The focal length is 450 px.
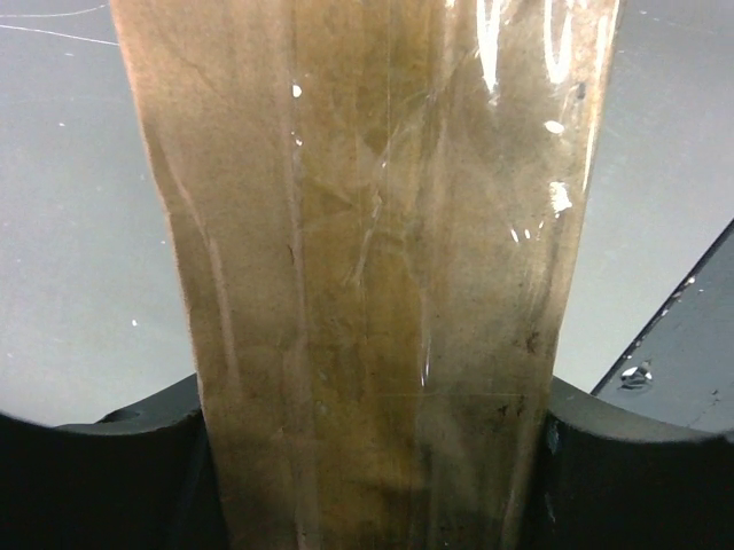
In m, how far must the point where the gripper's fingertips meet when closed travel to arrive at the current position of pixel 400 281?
0.08

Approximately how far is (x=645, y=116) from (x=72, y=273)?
1.113ft

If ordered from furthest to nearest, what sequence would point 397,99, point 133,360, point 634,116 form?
point 133,360, point 634,116, point 397,99

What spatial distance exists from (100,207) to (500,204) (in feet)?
0.87

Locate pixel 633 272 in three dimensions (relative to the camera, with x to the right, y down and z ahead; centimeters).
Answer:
(14.9, -0.2, 25.3)

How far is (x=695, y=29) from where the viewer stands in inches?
8.07

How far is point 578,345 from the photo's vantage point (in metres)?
0.27

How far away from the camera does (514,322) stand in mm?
72

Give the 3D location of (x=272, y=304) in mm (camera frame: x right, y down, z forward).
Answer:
(-16, 5, 72)

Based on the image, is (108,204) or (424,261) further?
(108,204)

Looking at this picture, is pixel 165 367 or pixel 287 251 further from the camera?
pixel 165 367

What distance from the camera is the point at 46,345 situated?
0.30 metres

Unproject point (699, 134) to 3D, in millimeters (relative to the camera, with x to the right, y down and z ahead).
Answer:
(164, -71, 222)

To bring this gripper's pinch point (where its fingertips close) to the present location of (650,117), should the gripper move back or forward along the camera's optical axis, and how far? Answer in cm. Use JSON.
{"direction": "forward", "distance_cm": 7.2}

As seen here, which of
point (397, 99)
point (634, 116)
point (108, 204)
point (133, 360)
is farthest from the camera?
point (133, 360)

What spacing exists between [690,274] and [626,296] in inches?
1.40

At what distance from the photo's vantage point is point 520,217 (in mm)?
67

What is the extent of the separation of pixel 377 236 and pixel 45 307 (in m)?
0.31

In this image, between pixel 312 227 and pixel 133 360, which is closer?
pixel 312 227

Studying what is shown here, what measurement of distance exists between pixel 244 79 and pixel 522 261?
48 mm

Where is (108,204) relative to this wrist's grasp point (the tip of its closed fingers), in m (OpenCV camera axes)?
(-0.155, -0.061, 0.110)

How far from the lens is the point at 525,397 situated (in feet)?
0.25

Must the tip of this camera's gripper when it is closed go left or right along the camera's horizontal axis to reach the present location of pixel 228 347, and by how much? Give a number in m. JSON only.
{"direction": "left", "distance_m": 0.025}

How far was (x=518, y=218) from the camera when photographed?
0.07 meters

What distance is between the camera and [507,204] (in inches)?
2.62

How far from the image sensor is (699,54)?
209mm
